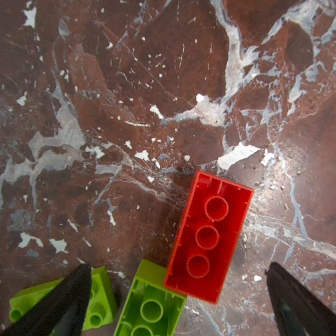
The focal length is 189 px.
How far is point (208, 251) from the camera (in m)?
0.109
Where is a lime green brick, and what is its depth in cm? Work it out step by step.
Pixel: (150, 303)
Edge pixels: (128, 296), (180, 315)
Size in pixels = √((180 − 128)² + (315 − 296)²) = 55 px
True size ≈ 3.2 cm
Distance = focal length × true size / size in pixels = 189 × 3.2 / 55 = 11.0 cm
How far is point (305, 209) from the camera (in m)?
0.123
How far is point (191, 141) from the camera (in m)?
0.123
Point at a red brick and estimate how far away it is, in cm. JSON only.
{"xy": [208, 235], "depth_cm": 10.6}
